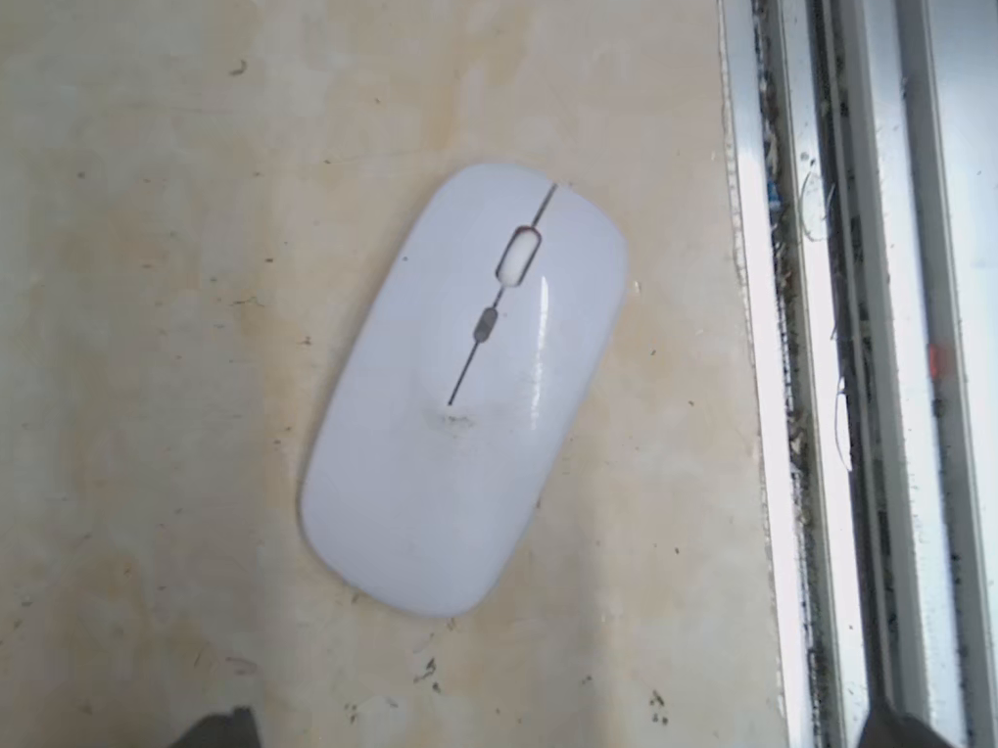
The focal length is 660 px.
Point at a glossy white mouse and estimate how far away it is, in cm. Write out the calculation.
Pixel: (467, 392)
Edges: (368, 594), (553, 182)
Apparent size = √((553 − 368)² + (594 − 182)²) = 452 px
Physical size ≈ 11.3 cm
Depth = focal length × physical size / apparent size = 660 × 11.3 / 452 = 16.5 cm
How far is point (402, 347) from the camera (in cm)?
16.9
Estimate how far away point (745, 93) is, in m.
0.187
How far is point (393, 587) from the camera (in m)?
0.170
